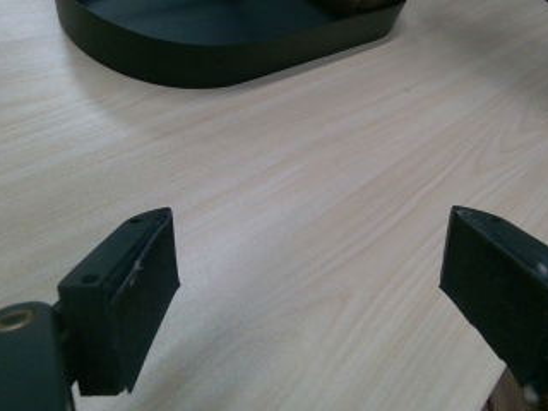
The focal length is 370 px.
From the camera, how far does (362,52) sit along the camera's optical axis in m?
0.29

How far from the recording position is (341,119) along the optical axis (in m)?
0.24

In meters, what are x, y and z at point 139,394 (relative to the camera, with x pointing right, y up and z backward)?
(-0.046, -0.065, -0.127)

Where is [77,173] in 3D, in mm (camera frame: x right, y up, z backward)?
(-90, 14, -169)

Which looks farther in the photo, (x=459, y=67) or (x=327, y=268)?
(x=459, y=67)

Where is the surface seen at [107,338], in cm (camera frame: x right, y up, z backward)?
(-3.0, -2.4, -6.6)

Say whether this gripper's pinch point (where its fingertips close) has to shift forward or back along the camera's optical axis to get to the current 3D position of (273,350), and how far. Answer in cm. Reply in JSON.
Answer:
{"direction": "forward", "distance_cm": 3.3}

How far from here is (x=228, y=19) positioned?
0.892 ft

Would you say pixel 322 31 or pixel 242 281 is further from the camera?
pixel 322 31

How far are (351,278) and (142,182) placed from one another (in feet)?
0.35

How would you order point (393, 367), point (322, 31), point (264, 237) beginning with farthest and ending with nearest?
point (322, 31), point (264, 237), point (393, 367)

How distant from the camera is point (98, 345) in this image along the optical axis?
66 millimetres

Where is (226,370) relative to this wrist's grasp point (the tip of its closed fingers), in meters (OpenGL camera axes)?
(-0.027, -0.054, -0.025)

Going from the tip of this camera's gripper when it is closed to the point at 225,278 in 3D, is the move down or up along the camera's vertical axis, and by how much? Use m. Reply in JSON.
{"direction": "down", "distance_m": 0.024}

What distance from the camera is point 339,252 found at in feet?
0.59

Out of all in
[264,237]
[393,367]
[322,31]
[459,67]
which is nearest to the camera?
[393,367]

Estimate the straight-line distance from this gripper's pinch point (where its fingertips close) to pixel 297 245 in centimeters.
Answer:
6.5

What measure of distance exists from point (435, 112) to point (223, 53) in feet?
0.53

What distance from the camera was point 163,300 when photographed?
0.292 ft

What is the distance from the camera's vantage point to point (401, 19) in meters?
0.35

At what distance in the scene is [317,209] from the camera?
19.2 cm

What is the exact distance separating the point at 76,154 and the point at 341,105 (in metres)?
0.16

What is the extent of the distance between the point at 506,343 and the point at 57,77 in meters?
0.23

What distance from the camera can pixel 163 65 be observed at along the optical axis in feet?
0.67

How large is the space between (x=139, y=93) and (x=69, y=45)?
0.05m

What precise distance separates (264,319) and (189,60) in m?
0.14

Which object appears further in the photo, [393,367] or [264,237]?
[264,237]
